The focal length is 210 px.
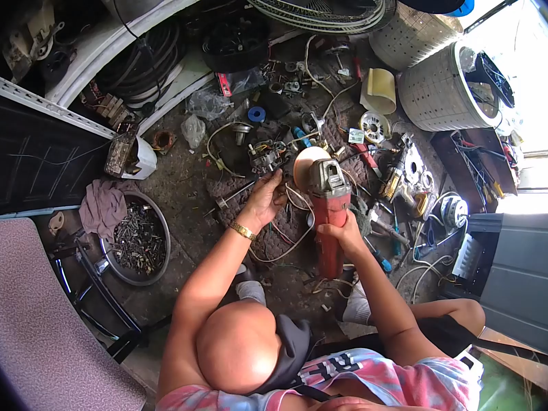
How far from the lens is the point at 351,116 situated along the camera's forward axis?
65.3 cm

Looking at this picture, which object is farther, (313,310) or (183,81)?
(313,310)

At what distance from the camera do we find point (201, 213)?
2.096 feet

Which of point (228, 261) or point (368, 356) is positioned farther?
point (228, 261)

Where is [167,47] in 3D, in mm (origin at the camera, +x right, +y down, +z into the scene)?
(-301, -436, 407)

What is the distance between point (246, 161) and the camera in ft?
2.010

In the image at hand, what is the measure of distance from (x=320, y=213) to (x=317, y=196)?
34mm

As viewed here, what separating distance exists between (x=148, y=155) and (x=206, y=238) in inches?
12.53

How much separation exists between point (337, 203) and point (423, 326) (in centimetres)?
33.2

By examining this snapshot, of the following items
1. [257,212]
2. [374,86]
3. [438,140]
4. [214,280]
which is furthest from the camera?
[438,140]

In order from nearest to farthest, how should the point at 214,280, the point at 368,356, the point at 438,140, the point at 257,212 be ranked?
the point at 368,356, the point at 214,280, the point at 257,212, the point at 438,140

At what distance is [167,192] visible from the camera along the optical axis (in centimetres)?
63.2

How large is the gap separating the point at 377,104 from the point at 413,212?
406 millimetres

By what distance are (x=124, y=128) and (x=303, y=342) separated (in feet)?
2.183

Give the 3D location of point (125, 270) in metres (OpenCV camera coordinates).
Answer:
(-0.512, 0.222, 0.571)

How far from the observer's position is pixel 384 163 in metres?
0.653

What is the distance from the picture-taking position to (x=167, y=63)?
0.441 metres

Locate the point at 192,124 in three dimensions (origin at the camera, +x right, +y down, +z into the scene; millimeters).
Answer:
(-260, -254, 602)

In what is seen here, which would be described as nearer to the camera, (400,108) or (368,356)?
(368,356)

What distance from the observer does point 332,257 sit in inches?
16.73

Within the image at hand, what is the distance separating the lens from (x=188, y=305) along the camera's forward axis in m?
0.322

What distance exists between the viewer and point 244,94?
626mm

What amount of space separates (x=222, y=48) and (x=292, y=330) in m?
0.699
